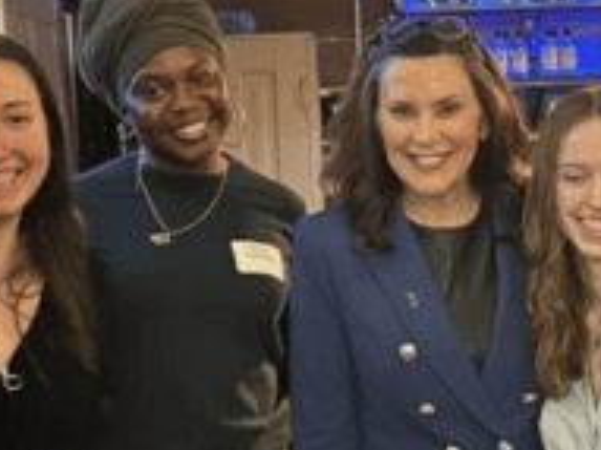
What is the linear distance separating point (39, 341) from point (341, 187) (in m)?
0.58

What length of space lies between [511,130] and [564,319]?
1.25 ft

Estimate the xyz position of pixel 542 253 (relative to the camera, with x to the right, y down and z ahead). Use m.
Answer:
(0.40, 0.05, 2.05)

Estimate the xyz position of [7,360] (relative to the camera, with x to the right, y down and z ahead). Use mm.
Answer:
(-448, 209, 2010)

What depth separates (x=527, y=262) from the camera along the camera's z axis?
6.89 feet

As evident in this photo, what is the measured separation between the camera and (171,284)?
2.46 metres

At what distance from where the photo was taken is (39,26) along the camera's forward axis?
6.20m

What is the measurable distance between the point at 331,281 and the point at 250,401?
0.44 meters

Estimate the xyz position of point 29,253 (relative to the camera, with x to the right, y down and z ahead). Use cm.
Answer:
(-45, 5, 218)

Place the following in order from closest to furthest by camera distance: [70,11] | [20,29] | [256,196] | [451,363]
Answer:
[451,363], [256,196], [20,29], [70,11]

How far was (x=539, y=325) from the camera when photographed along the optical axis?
2.02 m

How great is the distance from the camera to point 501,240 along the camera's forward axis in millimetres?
2139

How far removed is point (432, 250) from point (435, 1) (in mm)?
4782

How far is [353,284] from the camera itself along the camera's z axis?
2125 mm

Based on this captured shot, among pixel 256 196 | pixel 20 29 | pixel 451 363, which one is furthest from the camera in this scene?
pixel 20 29

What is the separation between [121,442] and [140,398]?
9 cm

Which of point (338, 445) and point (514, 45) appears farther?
point (514, 45)

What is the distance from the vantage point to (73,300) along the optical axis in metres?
2.14

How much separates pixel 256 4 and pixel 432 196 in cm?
521

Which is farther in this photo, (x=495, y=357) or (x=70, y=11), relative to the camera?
(x=70, y=11)

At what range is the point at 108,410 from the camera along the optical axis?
222 cm

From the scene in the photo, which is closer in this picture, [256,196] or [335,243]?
[335,243]

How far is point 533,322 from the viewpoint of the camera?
2039mm
